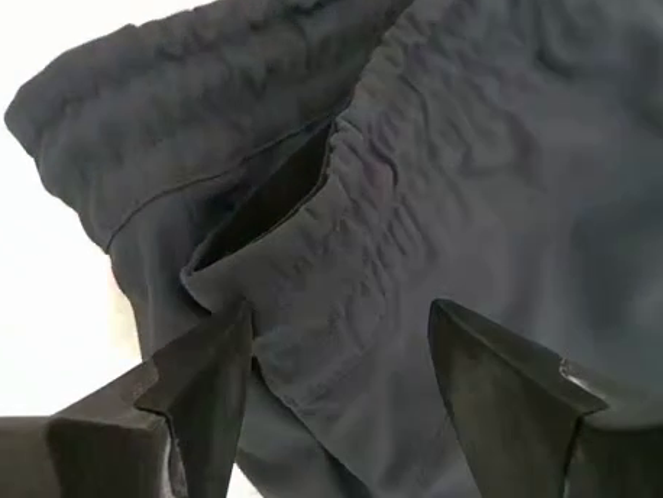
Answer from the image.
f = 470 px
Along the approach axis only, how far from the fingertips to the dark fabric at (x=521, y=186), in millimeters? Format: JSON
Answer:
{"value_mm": 83}
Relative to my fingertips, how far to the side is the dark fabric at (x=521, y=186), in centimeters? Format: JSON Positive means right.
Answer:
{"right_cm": 7.8}
